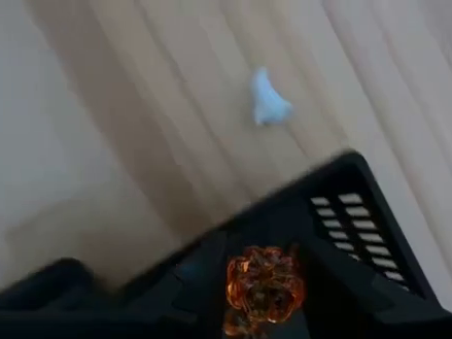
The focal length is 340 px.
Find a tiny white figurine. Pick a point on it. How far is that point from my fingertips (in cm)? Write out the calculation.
Where the fingertips would meet: at (261, 243), depth ≈ 10.9 cm
Tiny white figurine: at (272, 111), depth ≈ 18.0 cm
Forward = object depth − fingertip depth = 18.0 − 10.9 = 7.1 cm
Right of the fingertips ≈ 1.3 cm
Down from the fingertips ≈ -5.9 cm
Total distance = √(forward² + right² + down²) = √(7.1² + 1.3² + (-5.9)²) = 9.3 cm
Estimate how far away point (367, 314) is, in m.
0.060
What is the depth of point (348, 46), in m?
0.194
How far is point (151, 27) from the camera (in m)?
0.174
